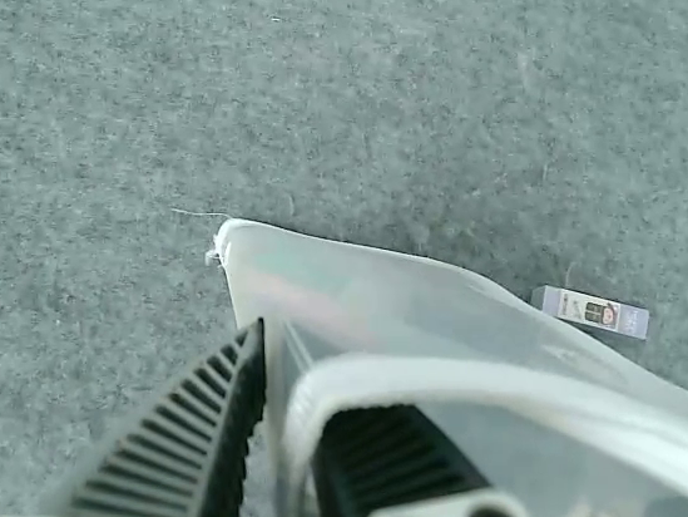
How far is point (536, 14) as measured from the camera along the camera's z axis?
38.9 centimetres

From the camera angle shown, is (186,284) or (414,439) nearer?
(414,439)

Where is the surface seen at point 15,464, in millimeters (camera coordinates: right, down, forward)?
(-163, 102, 273)

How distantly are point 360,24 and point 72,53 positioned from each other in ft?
0.583

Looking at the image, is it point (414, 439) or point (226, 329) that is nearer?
point (414, 439)

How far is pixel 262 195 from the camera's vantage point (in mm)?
333

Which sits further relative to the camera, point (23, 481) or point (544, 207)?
point (544, 207)

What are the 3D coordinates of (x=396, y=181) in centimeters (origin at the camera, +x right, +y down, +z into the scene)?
(3.2, -4.7, 34.7)

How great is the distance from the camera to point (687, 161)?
377mm

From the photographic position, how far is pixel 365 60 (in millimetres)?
364

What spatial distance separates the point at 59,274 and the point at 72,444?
3.56 inches

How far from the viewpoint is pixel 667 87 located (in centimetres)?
38.8

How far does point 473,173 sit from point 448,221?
3.6 centimetres

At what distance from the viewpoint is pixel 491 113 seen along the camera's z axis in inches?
14.43

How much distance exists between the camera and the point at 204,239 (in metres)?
0.321

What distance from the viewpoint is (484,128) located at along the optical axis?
36.3 centimetres

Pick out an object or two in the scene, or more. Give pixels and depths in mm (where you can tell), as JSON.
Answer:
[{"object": "small purple-labelled eraser", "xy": [590, 313], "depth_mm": 333}, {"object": "pouch", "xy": [427, 318]}]

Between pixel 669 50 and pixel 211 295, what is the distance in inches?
13.62
